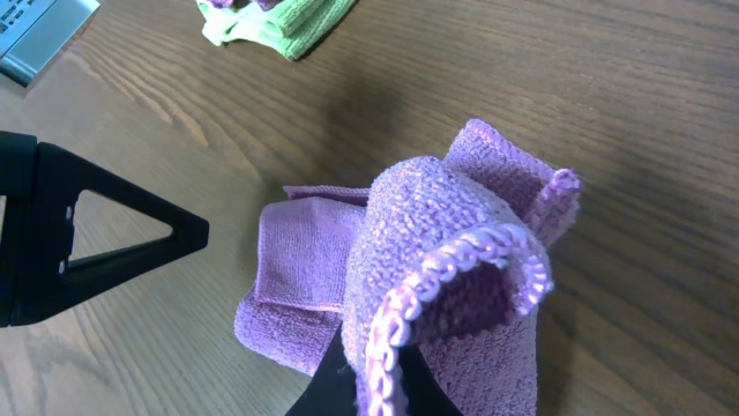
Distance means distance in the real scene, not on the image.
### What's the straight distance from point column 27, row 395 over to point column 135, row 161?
Roughly 20.7 cm in a straight line.

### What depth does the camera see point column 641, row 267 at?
I'd estimate 17.6 cm.

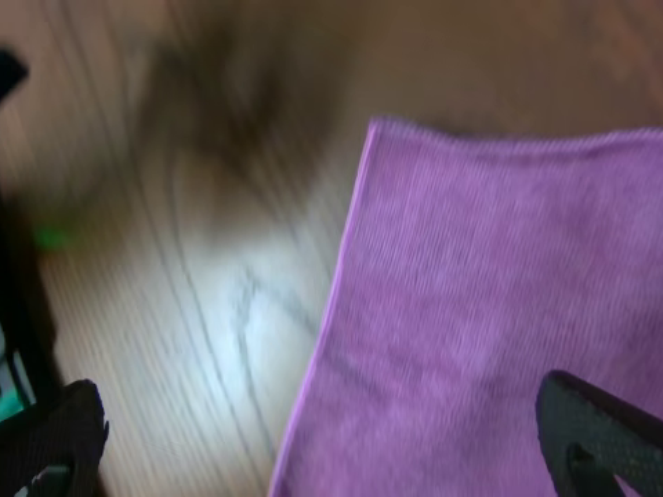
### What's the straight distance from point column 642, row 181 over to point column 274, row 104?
Roughly 19.8 cm in a straight line.

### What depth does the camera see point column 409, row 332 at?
I'd estimate 23.9 cm.

